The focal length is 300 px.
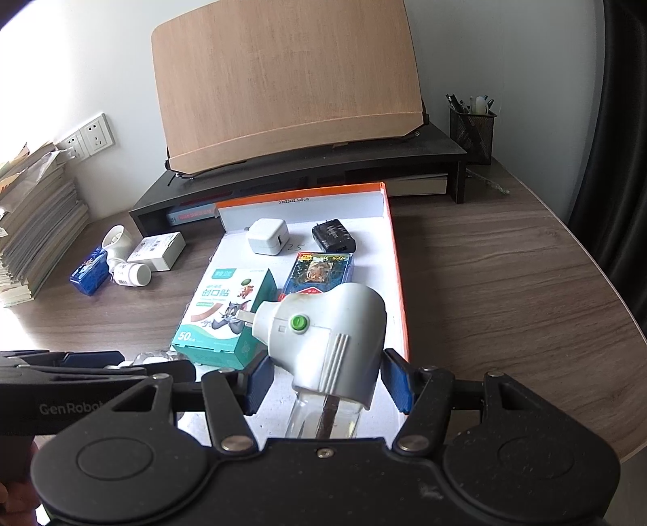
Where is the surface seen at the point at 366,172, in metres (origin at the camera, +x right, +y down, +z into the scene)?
(0.052, -0.142, 0.367)

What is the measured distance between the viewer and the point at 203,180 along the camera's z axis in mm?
393

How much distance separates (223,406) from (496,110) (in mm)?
660

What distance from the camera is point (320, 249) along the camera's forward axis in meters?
0.341

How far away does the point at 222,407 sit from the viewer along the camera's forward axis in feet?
0.233

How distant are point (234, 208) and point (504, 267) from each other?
0.341 m

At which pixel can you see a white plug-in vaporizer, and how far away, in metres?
(327, 336), 0.117 metres

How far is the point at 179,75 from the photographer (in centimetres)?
33.4

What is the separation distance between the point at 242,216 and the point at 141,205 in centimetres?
16.5

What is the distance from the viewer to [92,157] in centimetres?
50.1

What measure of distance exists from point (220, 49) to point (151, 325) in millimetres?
388

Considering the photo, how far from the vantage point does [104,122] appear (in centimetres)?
44.8

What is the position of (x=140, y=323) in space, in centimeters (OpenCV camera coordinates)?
(-22.1, 4.9, 31.1)

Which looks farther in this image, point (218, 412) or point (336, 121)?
point (336, 121)

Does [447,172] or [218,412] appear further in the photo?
[447,172]

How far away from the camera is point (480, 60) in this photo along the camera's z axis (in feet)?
1.296

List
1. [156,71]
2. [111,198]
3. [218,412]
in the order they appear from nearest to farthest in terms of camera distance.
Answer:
[218,412]
[156,71]
[111,198]

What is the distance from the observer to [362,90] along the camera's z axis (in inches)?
13.76
